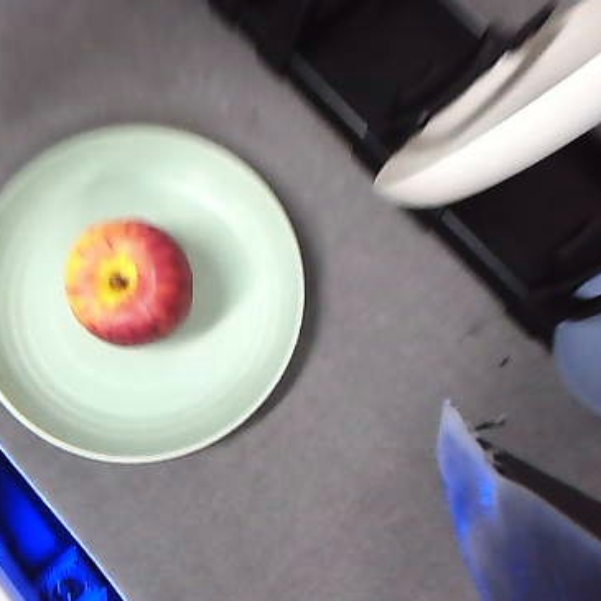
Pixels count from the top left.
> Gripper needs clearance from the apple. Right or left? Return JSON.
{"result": "right"}
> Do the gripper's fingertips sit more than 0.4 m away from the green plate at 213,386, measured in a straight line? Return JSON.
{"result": false}
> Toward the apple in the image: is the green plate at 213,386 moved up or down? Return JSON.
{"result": "up"}
